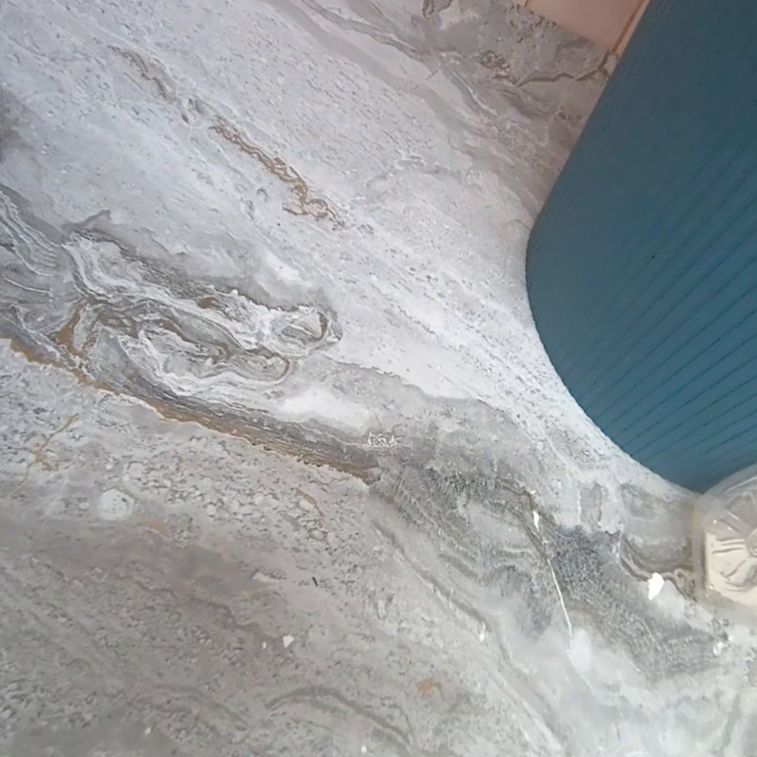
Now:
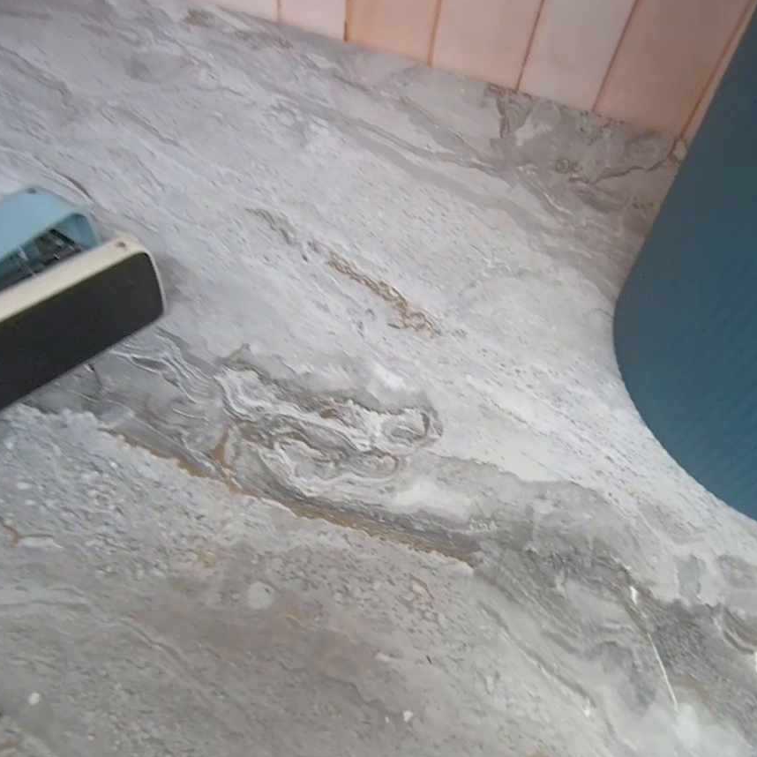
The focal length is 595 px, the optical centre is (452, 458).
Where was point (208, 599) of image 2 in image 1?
[48, 507]
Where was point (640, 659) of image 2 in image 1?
[539, 584]
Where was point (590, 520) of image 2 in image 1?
[496, 442]
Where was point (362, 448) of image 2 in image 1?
[246, 346]
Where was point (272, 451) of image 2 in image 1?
[135, 340]
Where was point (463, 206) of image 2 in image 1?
[377, 86]
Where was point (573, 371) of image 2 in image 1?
[488, 283]
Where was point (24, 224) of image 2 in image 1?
out of view
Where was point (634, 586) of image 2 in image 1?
[537, 511]
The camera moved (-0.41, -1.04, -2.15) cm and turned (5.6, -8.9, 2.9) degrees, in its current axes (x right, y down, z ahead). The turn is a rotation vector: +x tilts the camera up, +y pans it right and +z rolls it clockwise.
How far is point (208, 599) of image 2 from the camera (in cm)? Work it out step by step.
In image 1: (48, 507)
Lens distortion: small, but non-square pixels can throw off triangulation
Estimated depth: about 22.5 cm
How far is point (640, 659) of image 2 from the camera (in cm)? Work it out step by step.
In image 1: (539, 584)
Lens distortion: small, but non-square pixels can throw off triangulation
Estimated depth: about 24.9 cm
